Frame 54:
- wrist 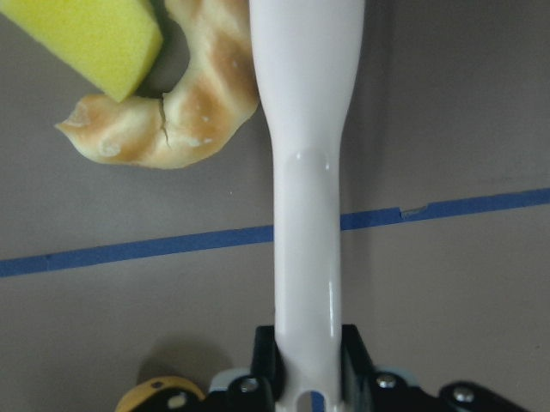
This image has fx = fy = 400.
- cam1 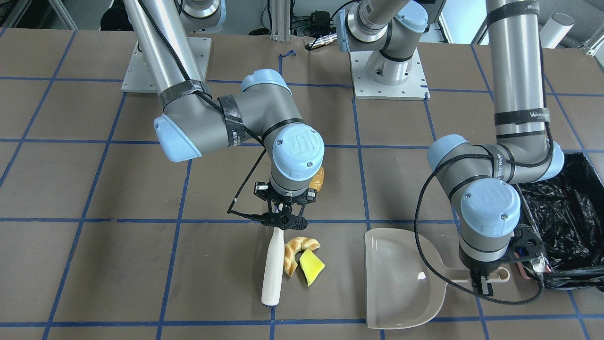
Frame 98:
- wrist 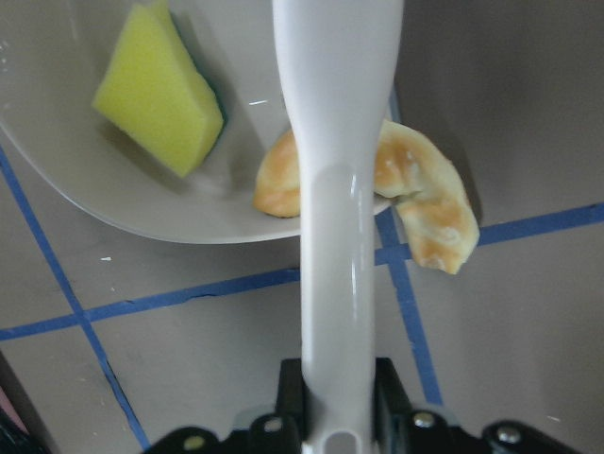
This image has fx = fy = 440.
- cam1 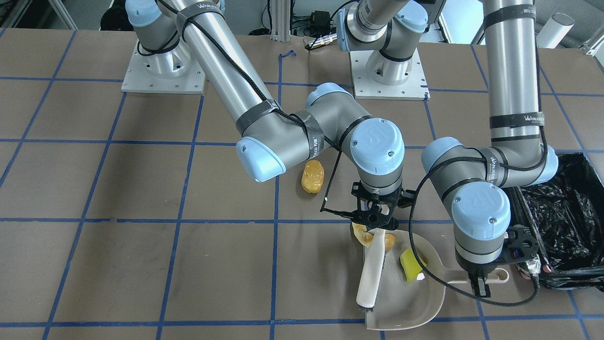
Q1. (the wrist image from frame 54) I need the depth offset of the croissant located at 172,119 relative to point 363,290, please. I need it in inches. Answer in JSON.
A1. {"answer_in": -2.4}

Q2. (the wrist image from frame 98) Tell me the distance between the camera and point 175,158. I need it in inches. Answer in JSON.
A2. {"answer_in": 9.1}

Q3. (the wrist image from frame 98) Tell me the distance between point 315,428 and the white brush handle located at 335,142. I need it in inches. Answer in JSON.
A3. {"answer_in": 3.3}

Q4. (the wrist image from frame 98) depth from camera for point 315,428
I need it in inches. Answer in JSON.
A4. {"answer_in": 5.1}

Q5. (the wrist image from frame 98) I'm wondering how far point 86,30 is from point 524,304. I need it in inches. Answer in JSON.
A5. {"answer_in": 11.3}

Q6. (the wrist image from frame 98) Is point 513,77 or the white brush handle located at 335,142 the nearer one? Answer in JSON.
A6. {"answer": "white brush handle located at 335,142"}

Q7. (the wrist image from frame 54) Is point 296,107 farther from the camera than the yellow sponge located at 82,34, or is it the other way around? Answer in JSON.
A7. {"answer": "yellow sponge located at 82,34"}

